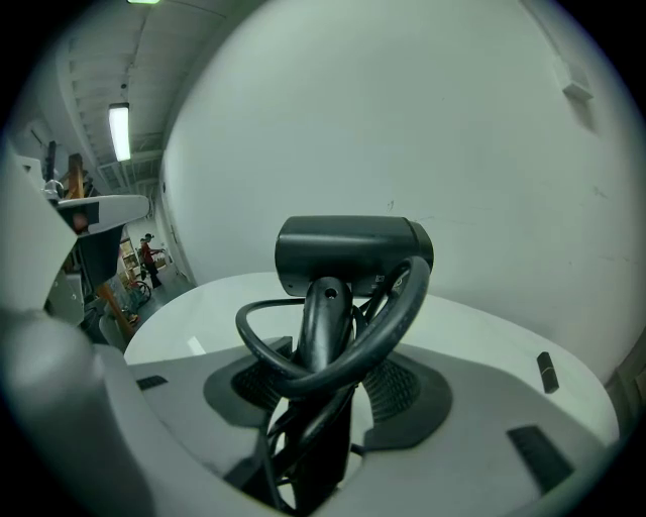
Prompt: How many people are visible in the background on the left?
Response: One person.

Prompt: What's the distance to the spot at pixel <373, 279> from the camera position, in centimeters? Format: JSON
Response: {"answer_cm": 10.4}

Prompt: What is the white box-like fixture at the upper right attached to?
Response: The white box-like fixture is attached to the white wall.

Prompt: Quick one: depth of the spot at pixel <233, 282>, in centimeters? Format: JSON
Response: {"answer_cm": 52.5}

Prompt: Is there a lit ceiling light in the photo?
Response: Yes, a lit light is visible on the ceiling at the upper left.

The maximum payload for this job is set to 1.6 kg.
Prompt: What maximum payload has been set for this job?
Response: The maximum payload has been set to 1.6 kg.

